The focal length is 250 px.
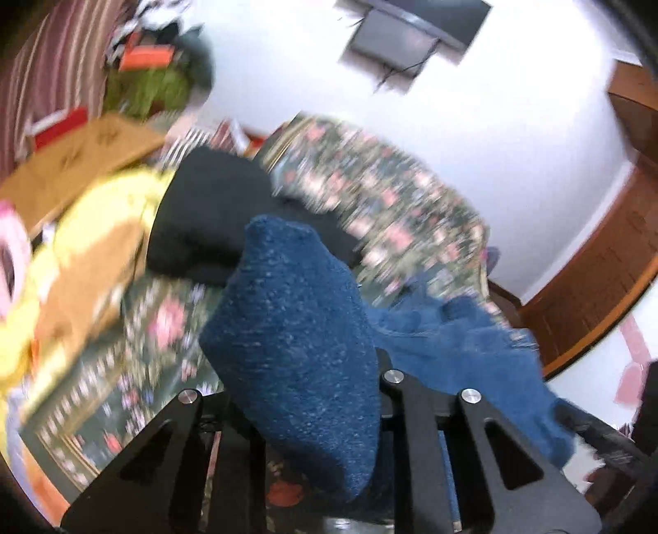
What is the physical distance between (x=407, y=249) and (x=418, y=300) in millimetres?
122

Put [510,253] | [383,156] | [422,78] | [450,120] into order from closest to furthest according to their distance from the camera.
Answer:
[383,156] → [422,78] → [450,120] → [510,253]

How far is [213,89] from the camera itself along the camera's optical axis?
3.824ft

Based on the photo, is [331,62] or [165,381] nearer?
[165,381]

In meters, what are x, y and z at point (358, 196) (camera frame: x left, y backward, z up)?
(-0.061, -0.510, 0.143)

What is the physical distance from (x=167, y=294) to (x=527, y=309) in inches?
99.44

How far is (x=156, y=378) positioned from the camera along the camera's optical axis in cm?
19.7

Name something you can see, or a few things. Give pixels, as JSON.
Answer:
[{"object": "jeans", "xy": [296, 337]}, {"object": "wooden door", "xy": [596, 279]}, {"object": "cardboard box", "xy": [82, 156]}]

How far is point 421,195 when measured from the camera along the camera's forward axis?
663 millimetres

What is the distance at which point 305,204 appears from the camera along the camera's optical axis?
0.47 meters

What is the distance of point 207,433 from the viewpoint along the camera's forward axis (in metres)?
0.06

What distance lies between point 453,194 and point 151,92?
4.794 ft

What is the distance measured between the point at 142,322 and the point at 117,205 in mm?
167

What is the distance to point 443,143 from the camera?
124.3cm

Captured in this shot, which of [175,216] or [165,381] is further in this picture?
[175,216]

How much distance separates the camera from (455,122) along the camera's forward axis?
3.759 ft

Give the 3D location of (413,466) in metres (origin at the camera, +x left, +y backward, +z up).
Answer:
(-0.020, -0.044, -0.048)

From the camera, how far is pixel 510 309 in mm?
1801
